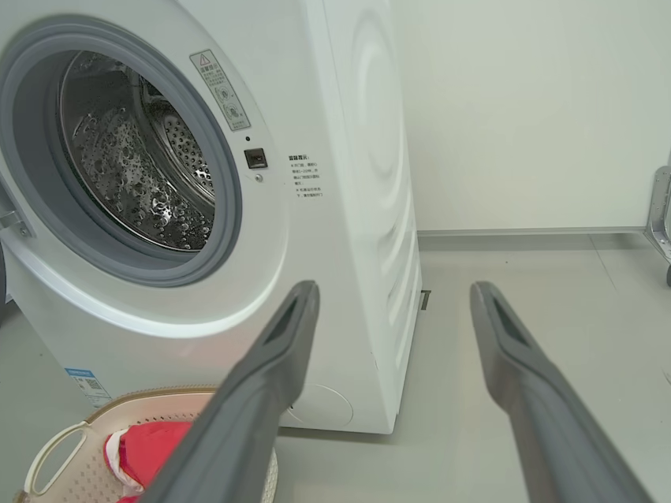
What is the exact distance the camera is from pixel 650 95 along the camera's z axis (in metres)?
0.765

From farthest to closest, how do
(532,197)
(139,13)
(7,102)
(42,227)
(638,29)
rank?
(532,197) → (638,29) → (42,227) → (7,102) → (139,13)

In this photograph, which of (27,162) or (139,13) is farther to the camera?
(27,162)

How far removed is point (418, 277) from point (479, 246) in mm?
352

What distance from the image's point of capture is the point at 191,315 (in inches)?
22.84

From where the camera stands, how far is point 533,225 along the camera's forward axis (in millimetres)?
964

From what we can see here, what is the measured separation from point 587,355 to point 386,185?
0.491 metres

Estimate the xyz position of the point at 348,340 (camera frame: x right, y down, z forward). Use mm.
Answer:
(17, 117, 501)

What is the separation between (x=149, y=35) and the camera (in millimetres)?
415

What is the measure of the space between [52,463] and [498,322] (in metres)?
0.957

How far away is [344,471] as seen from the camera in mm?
563

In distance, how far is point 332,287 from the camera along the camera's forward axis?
0.468 metres

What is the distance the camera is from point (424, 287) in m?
0.980

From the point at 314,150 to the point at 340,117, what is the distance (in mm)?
45

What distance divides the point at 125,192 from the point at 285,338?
2.204 feet

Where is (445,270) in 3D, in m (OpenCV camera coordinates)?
(0.300, 0.051, 1.038)

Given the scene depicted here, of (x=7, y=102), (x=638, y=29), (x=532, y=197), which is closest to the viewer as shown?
(x=7, y=102)

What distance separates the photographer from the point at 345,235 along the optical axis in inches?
17.01

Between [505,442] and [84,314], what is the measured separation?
0.675 meters

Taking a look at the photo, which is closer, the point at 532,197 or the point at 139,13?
the point at 139,13

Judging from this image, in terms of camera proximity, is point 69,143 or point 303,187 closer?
point 303,187

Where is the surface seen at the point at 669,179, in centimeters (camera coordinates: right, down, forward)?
(75.5, -16.9, 80.3)

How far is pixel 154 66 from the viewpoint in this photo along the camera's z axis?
427mm
